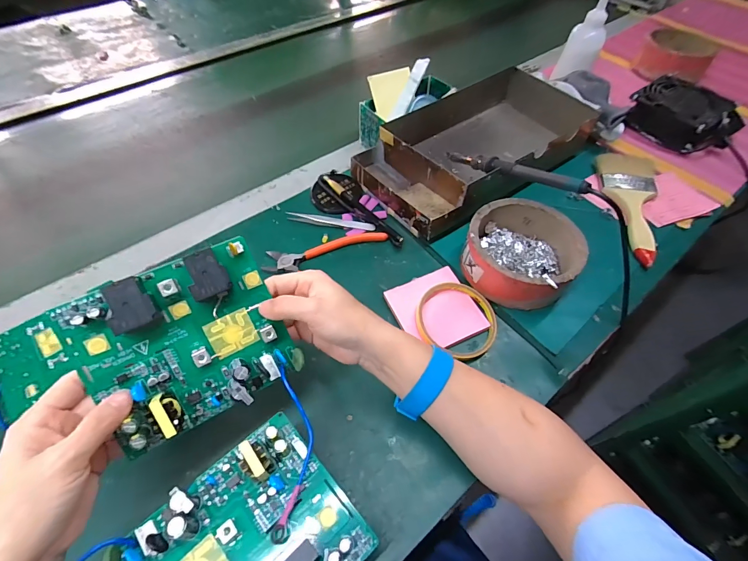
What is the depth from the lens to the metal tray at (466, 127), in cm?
51.3
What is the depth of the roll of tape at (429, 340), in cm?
37.8
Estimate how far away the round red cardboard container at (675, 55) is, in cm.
65.0
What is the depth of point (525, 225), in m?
0.384
